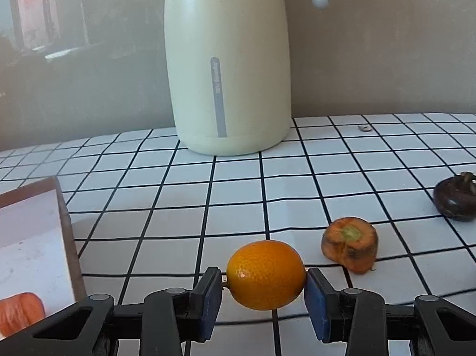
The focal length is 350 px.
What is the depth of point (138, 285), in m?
0.21
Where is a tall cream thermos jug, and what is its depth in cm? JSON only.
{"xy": [224, 7], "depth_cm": 28.5}
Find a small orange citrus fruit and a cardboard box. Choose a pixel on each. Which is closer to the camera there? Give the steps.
Small orange citrus fruit: at (265, 273), depth ≈ 14.0 cm
Cardboard box: at (9, 244), depth ≈ 23.7 cm
Depths: 14.0 < 23.7
Closer: small orange citrus fruit
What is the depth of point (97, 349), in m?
0.07
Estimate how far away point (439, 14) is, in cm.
40.6
